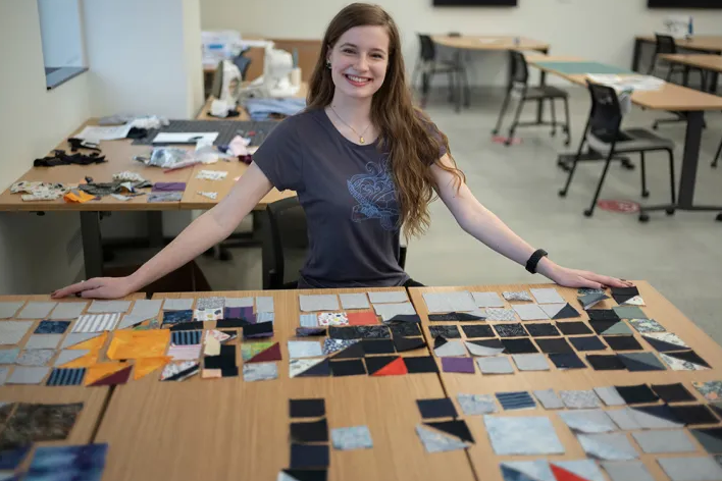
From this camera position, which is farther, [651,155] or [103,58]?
[651,155]

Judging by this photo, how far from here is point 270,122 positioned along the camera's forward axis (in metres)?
3.61

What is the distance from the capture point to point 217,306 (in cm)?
168

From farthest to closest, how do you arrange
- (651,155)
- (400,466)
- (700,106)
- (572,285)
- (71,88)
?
(651,155)
(700,106)
(71,88)
(572,285)
(400,466)

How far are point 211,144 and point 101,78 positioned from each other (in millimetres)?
861

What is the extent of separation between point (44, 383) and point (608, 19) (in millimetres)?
9174

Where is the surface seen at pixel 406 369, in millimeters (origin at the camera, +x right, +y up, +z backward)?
(92, -263, -1452)

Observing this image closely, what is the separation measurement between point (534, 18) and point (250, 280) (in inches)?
267

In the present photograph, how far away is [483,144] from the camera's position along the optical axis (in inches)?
257

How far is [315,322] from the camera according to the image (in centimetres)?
162

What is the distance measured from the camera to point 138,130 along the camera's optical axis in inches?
131

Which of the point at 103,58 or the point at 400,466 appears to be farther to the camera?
the point at 103,58

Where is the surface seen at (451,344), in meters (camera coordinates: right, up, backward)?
(0.20, -0.23, -1.55)

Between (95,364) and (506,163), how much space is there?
4.86 metres

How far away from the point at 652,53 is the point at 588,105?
5.51 feet

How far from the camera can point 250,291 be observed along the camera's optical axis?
1.79m

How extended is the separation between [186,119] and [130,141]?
486 mm

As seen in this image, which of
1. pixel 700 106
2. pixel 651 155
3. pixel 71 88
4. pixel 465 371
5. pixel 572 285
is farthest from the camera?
pixel 651 155

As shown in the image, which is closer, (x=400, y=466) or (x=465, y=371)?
(x=400, y=466)

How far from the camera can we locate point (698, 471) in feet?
3.86

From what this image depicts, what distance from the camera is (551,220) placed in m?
4.58

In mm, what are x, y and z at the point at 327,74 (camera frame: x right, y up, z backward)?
(-94, 469, -2013)

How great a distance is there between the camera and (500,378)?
144 cm
